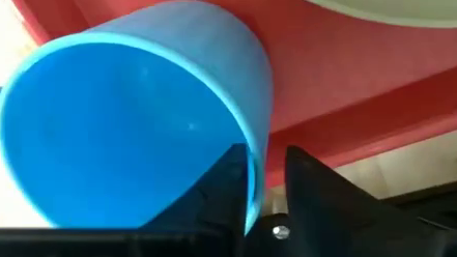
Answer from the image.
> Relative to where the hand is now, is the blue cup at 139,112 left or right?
Left.
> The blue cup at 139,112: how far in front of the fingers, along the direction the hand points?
5.4 cm.
